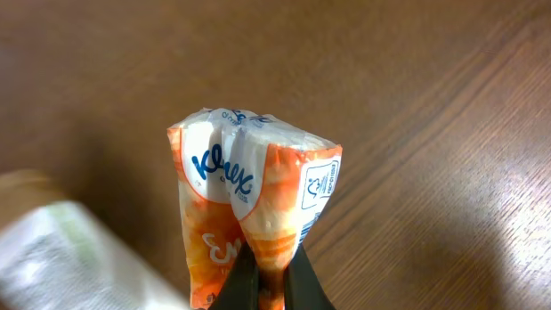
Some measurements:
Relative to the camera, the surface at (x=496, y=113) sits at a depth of 20.6cm.
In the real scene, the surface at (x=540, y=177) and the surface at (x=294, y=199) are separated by 21.9cm, point to point.
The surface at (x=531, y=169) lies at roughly 19.9cm from the camera.
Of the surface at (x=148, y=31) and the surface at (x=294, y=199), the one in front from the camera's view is the surface at (x=294, y=199).
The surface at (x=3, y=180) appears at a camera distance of 19.6cm.
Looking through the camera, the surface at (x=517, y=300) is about 18.4cm away.
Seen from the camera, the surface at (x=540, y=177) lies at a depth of 19.8cm.
